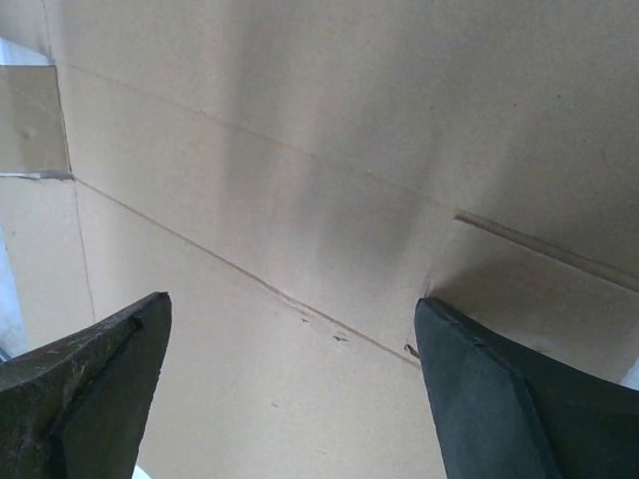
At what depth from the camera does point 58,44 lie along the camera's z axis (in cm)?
20.9

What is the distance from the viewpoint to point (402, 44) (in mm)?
126

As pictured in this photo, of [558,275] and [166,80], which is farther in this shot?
[166,80]

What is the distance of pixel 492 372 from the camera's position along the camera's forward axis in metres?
0.094

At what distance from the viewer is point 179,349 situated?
9.84 inches

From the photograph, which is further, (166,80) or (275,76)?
(166,80)

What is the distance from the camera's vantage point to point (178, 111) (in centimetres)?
18.2

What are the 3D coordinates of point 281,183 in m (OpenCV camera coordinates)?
(-0.014, -0.020, 0.167)

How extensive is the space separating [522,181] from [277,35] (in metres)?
0.085

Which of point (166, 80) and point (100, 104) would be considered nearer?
point (166, 80)

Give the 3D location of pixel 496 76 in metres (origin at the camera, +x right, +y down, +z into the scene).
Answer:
(0.044, -0.040, 0.116)

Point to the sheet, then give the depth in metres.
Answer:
(311, 172), 0.158 metres

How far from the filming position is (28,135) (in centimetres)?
23.3

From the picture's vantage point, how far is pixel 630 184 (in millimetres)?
110

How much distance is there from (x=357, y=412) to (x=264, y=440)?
7.3 cm

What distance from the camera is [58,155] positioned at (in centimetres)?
24.2

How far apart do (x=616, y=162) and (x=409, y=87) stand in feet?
0.177

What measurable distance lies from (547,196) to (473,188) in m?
0.019
